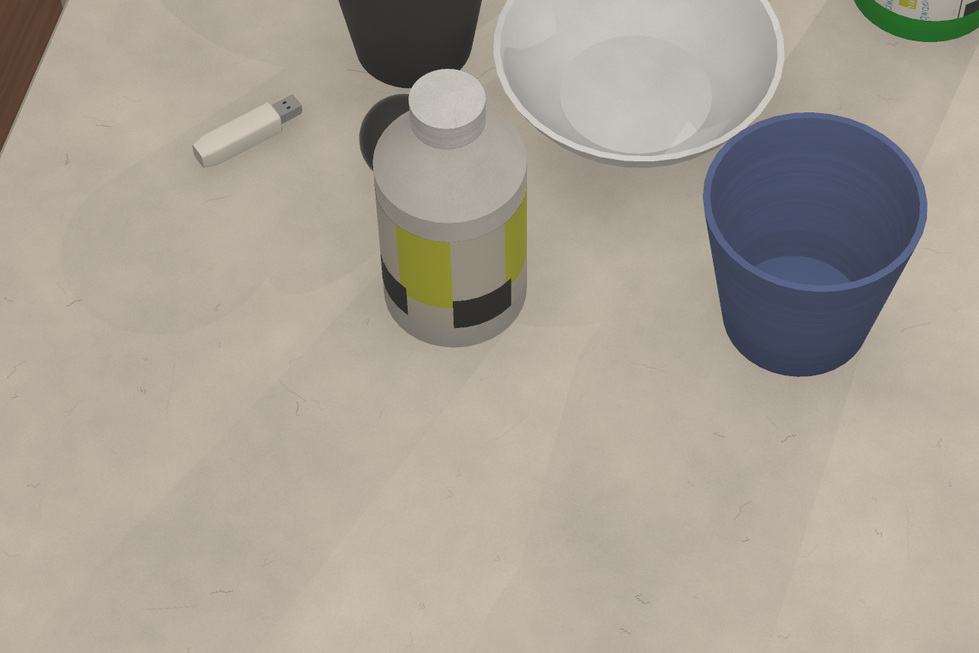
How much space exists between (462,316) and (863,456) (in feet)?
0.579

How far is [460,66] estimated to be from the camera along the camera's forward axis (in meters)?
1.106

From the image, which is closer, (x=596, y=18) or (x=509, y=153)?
(x=509, y=153)

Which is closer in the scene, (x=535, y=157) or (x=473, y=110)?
(x=473, y=110)

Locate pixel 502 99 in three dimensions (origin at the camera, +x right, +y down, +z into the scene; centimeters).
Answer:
(0.6, -10.4, 109.9)

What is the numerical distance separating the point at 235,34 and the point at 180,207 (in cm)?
10.3

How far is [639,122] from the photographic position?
108.5cm

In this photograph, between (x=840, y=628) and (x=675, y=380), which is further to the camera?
(x=675, y=380)

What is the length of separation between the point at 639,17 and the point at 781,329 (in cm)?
20.6

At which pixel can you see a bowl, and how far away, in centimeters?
(639, 73), 110.1 centimeters

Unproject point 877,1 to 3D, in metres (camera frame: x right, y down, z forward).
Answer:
(0.179, -0.150, 1.108)

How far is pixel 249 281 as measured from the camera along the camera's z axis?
104.4 cm

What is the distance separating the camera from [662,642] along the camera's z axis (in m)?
0.945

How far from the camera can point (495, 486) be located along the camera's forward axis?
98.5 cm

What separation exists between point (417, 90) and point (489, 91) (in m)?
0.169

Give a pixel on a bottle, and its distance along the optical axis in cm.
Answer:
[452, 214], 94.7 cm

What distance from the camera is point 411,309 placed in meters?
1.009

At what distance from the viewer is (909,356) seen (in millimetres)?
1018

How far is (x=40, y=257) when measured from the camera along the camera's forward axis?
1.053 meters
